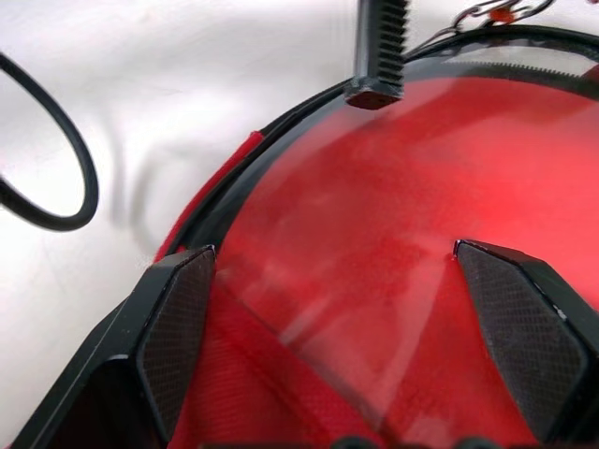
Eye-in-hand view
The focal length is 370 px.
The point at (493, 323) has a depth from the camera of 82 mm.
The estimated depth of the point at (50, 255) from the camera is 126 mm.
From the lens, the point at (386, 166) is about 117 mm away.
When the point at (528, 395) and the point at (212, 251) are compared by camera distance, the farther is the point at (212, 251).
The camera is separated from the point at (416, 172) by 115 mm.
